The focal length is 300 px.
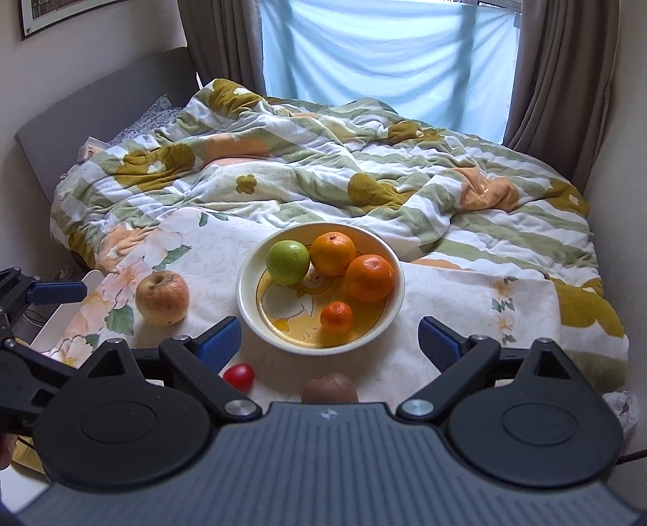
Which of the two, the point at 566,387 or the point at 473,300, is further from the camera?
the point at 473,300

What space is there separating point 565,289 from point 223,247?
2.150ft

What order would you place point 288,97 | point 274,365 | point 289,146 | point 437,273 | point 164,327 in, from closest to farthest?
point 274,365, point 164,327, point 437,273, point 289,146, point 288,97

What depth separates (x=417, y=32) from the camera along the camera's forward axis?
109.2cm

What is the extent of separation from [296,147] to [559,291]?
868mm

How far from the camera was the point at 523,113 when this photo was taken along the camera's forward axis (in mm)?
1025

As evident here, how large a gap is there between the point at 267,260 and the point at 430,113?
52.19 inches

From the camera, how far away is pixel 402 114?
1397mm

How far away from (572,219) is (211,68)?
1.807 metres

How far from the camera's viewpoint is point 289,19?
1244 millimetres

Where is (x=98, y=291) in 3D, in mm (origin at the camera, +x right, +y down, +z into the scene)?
(-362, 67, 373)

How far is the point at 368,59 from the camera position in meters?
1.275

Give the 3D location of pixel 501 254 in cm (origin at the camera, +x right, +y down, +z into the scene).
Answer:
(43.0, 1.4, 65.9)

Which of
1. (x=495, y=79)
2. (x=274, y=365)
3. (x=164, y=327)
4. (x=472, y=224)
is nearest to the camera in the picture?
(x=274, y=365)

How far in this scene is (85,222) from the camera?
2.649 feet

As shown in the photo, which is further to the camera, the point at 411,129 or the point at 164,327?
the point at 411,129

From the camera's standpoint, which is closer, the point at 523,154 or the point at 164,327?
the point at 164,327

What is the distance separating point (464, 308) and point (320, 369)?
7.58 inches

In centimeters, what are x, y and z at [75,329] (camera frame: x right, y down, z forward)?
(-38.3, 12.3, 32.5)

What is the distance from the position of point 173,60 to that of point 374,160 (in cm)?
127.7

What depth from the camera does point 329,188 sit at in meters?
0.808

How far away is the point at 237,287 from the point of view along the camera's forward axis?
0.343 meters

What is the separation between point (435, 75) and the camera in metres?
1.203
